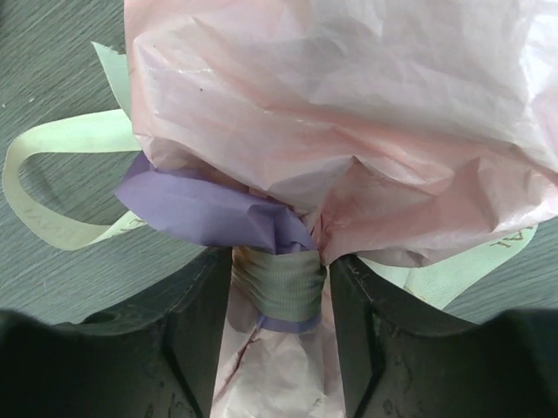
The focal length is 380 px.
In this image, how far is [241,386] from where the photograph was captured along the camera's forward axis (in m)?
0.142

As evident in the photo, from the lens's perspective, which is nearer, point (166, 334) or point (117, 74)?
point (166, 334)

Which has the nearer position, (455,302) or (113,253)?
(455,302)

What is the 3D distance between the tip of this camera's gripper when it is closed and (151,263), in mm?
123

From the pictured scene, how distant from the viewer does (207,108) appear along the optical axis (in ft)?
0.406

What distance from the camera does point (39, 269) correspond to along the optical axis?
263 millimetres

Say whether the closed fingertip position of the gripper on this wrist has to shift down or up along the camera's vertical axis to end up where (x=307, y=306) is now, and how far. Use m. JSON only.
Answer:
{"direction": "down", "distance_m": 0.019}

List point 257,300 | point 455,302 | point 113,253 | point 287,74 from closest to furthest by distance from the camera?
1. point 287,74
2. point 257,300
3. point 455,302
4. point 113,253

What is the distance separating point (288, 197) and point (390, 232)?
36 mm

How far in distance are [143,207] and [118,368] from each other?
0.289 ft

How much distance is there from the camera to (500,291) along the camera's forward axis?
0.194 metres

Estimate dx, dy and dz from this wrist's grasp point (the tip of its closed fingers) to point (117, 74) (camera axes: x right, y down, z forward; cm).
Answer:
(-9.0, -9.3, 6.2)

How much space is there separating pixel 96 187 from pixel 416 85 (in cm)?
20.4

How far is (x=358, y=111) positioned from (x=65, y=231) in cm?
21.5

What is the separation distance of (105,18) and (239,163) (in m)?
0.151

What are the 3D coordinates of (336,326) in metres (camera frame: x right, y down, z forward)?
(0.020, 0.040, 0.127)

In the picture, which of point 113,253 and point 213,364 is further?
point 113,253

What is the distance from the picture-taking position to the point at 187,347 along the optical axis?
0.279ft

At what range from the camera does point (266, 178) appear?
0.123m

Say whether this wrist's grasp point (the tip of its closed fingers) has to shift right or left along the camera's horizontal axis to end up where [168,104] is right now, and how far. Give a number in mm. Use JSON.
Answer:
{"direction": "left", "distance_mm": 36}

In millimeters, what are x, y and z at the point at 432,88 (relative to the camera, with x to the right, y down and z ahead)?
(41, -32, 100)

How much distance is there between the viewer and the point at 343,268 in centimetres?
11.6

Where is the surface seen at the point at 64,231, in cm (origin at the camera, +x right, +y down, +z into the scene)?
(-13.9, 1.4, 24.5)

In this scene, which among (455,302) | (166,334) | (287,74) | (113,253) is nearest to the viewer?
(166,334)

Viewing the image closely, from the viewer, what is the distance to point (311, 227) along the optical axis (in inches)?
5.34

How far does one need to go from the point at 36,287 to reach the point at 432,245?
0.270 metres

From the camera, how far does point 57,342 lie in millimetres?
42
